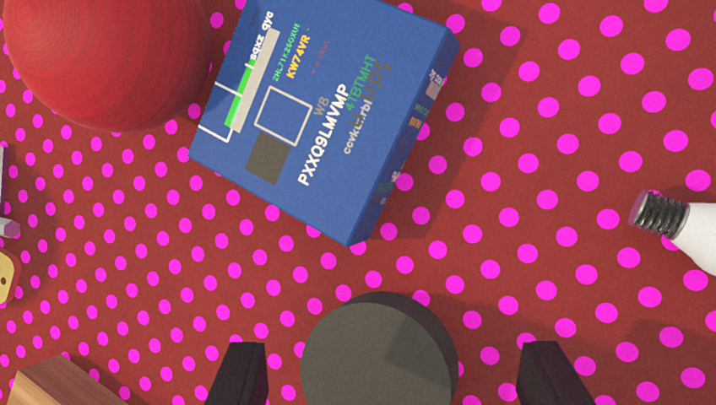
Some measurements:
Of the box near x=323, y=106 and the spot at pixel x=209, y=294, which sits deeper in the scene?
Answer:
spot at pixel x=209, y=294
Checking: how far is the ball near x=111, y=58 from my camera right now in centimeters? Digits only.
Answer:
15.3
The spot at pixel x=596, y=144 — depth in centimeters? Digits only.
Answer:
15.9
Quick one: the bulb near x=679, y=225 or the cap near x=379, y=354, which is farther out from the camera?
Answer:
cap
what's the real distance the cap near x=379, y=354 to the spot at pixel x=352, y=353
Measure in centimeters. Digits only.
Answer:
1.0
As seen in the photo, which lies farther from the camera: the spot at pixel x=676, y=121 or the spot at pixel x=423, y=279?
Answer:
spot at pixel x=423, y=279
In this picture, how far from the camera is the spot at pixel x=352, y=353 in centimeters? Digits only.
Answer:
17.2
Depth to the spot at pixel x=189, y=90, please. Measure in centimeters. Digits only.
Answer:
17.8
